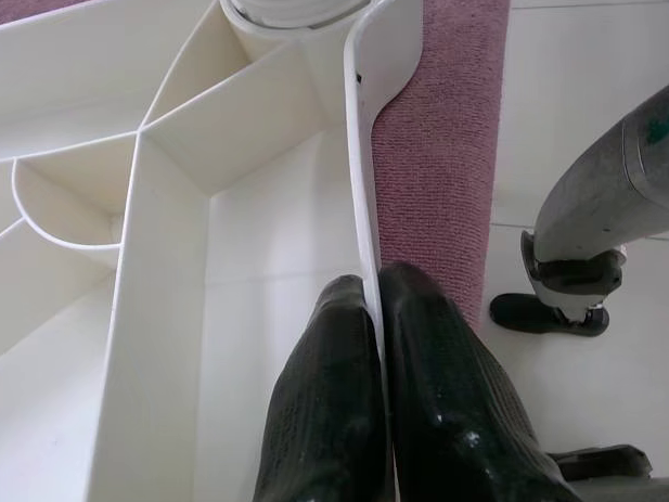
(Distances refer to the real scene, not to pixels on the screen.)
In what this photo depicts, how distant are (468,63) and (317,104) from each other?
58 millimetres

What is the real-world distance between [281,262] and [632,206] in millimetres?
319

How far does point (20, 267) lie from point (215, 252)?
0.215 feet

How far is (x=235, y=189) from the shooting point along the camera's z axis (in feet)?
0.541

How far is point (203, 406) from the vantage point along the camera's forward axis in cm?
13.3

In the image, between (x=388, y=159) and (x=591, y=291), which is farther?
(x=591, y=291)

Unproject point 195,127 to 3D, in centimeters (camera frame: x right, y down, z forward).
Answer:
(-4.5, -4.0, 14.4)

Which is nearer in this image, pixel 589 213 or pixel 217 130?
pixel 217 130

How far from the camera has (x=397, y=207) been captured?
14.3cm

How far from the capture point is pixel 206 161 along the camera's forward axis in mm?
155

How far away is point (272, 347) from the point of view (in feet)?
0.440

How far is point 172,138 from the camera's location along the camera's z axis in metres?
0.144

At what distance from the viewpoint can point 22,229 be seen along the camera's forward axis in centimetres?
14.3

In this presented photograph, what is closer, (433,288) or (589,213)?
(433,288)

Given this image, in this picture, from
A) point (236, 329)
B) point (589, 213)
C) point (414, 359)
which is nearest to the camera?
point (414, 359)

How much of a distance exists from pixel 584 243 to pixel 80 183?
419mm

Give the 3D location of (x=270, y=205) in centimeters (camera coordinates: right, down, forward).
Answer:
(-2.3, -1.6, 15.7)

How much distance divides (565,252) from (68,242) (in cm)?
44.4

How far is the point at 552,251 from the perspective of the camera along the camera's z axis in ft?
1.527

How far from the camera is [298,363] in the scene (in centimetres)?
6.8

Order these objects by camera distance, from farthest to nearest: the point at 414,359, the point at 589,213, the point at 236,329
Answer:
the point at 589,213 > the point at 236,329 > the point at 414,359

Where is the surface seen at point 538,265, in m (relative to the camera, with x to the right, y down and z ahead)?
(0.238, 0.016, 0.514)

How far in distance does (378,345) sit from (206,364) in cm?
8.1
